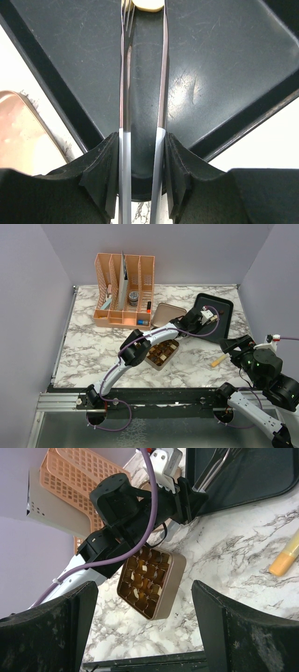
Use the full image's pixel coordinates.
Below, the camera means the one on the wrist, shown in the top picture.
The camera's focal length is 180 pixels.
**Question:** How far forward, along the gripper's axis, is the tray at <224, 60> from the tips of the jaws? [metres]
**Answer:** approx. 0.076 metres

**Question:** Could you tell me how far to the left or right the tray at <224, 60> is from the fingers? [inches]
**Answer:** right 3.1 inches

